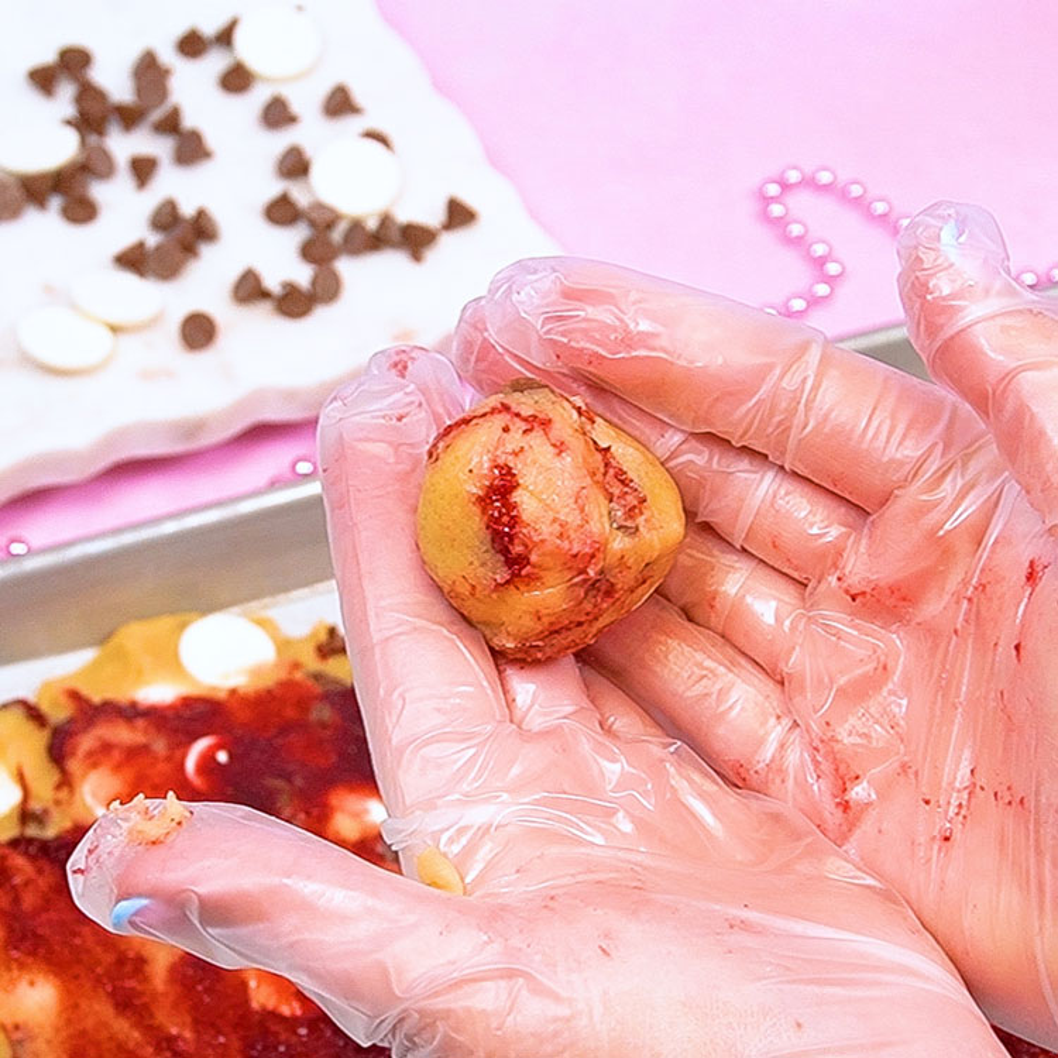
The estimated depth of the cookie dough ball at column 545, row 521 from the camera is 12.5 in.
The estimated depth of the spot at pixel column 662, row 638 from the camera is 13.9 in.
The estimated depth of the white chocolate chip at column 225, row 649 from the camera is 16.1 in.
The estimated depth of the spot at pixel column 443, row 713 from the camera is 12.9 in.
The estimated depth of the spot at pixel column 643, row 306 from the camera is 13.6 in.
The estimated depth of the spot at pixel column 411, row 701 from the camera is 13.0 in.
